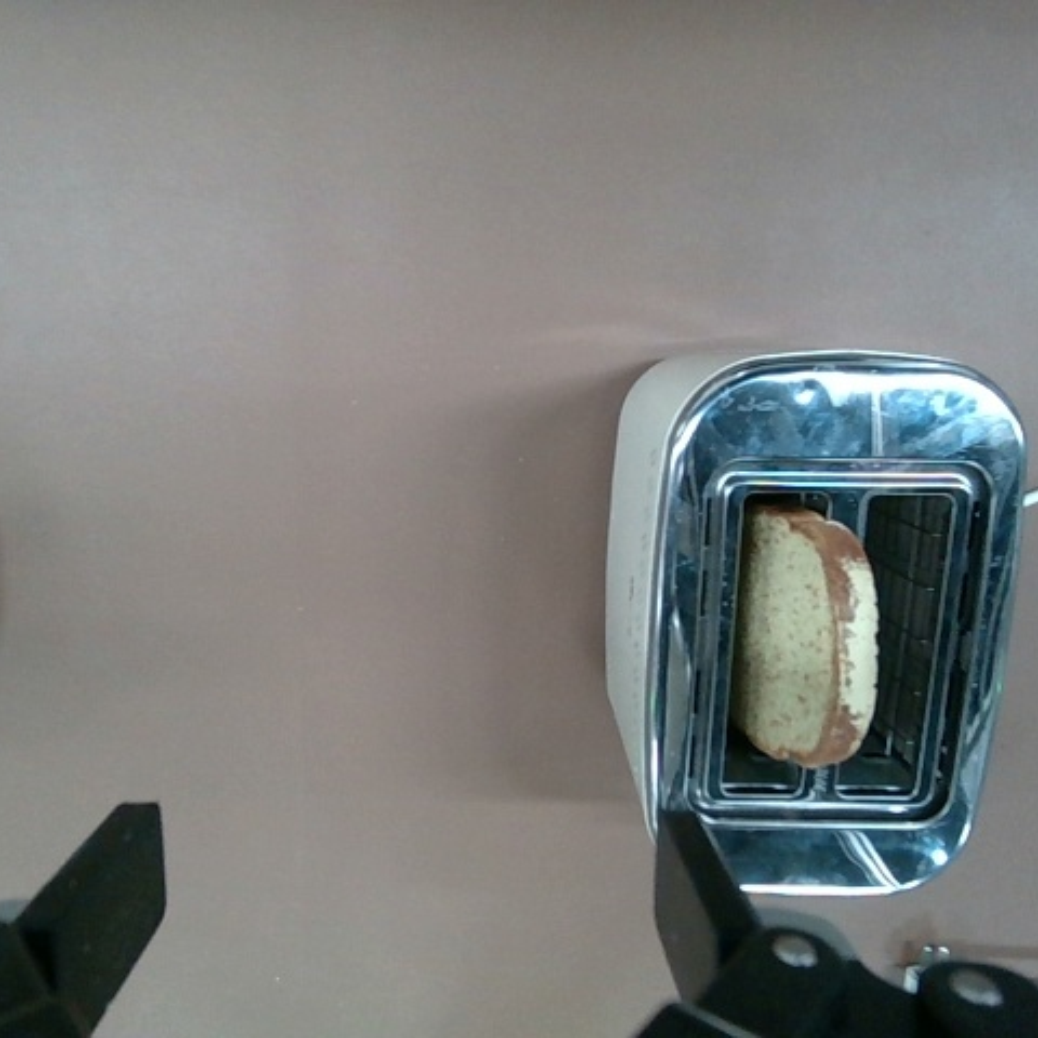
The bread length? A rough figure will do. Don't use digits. ten centimetres
